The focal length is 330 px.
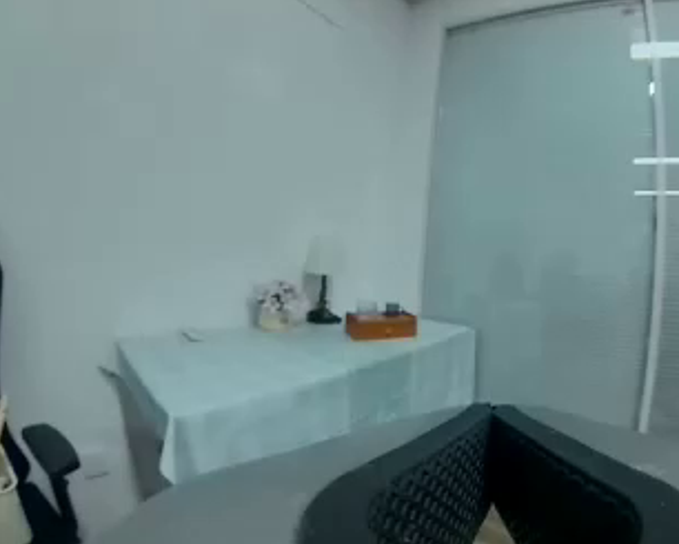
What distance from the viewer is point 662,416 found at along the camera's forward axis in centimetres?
83.7

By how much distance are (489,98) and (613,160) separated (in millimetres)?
688

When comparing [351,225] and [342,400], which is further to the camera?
[351,225]

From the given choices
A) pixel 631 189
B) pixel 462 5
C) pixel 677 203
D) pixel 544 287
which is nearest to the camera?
pixel 677 203

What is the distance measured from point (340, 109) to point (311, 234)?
60.7 centimetres

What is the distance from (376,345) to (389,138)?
117.2cm

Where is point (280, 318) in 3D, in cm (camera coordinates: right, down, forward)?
(-22.4, 17.4, 134.4)

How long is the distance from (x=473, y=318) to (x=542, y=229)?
52.5 centimetres

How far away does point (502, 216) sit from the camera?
134.4cm

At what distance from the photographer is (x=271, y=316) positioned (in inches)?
52.21

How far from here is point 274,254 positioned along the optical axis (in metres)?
1.44

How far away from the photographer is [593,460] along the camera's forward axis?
0.06m

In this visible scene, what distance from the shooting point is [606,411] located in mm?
1017

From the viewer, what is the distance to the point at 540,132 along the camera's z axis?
1198 millimetres

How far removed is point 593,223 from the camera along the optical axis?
3.436 ft

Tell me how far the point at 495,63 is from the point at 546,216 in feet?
2.78

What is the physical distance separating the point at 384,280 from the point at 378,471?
1743 millimetres

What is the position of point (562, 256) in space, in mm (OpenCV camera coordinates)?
(888, -53, 1149)

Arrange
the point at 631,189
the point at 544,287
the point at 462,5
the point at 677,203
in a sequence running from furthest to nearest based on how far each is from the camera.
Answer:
the point at 462,5 → the point at 544,287 → the point at 631,189 → the point at 677,203

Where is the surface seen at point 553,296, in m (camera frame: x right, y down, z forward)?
(0.859, 0.118, 1.181)

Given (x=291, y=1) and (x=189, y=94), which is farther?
(x=291, y=1)

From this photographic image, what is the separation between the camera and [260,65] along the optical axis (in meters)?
1.26

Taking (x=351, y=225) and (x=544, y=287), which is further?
(x=351, y=225)
